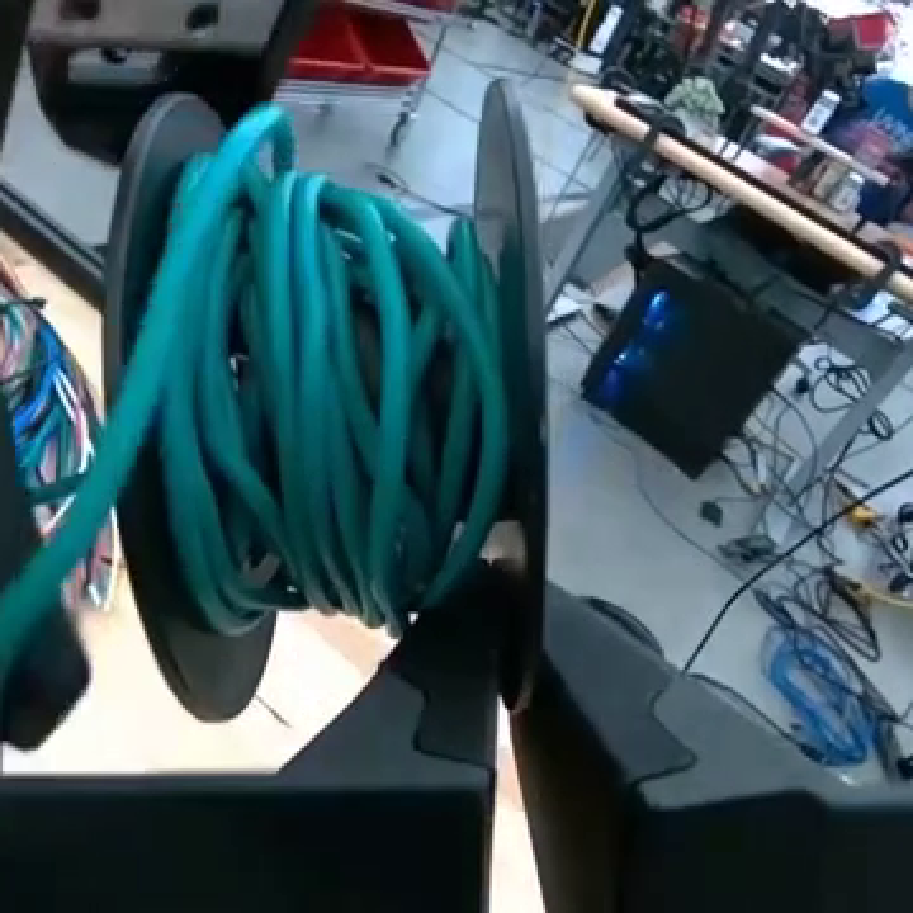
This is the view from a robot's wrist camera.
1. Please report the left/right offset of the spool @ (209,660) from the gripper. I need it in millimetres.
About 38 millimetres to the left.
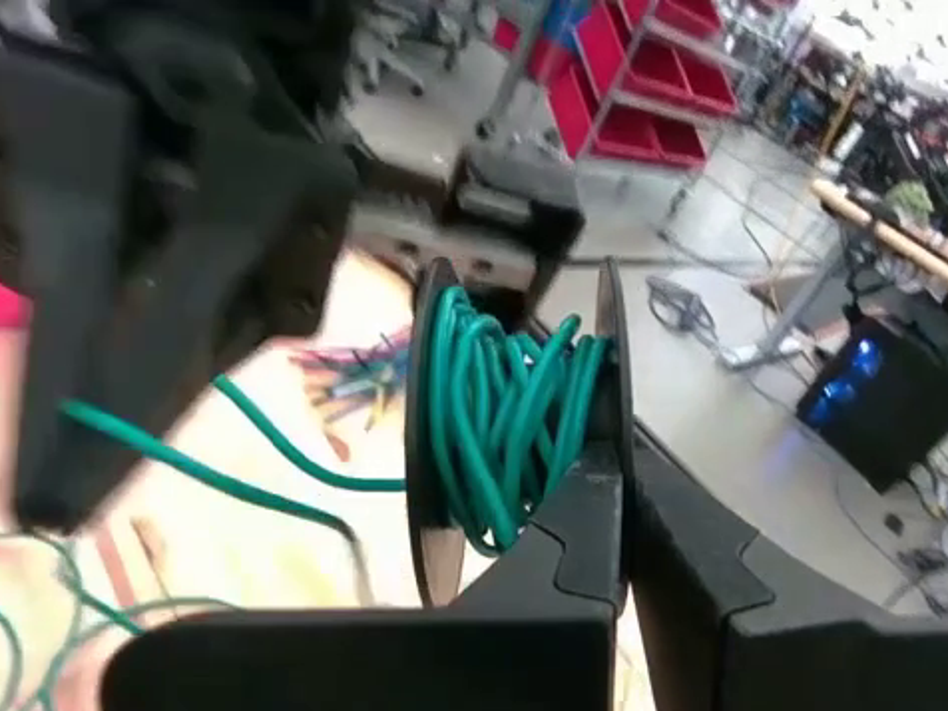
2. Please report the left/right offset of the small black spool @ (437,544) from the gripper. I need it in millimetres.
About 32 millimetres to the left.
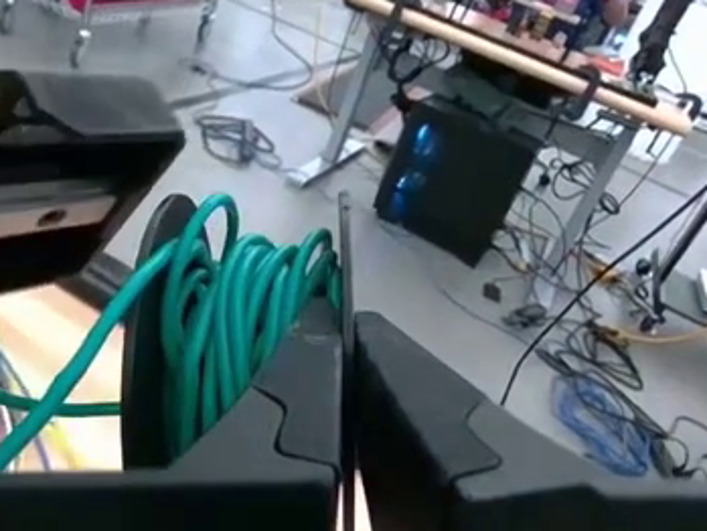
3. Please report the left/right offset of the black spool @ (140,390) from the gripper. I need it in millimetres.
About 33 millimetres to the left.
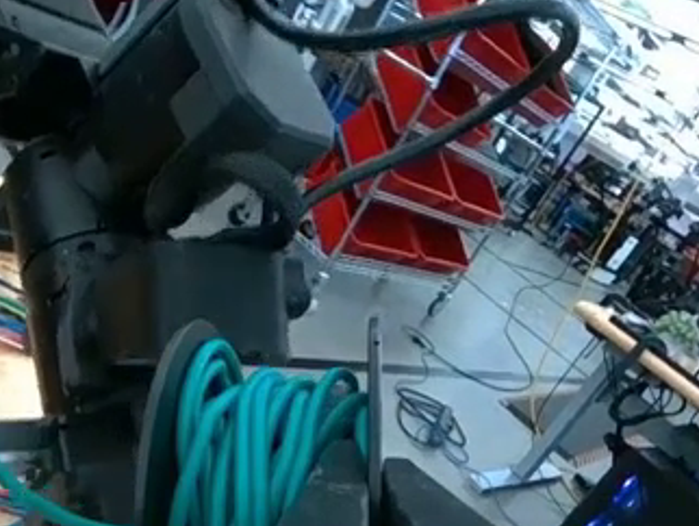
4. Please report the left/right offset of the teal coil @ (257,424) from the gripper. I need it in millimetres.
About 19 millimetres to the left.
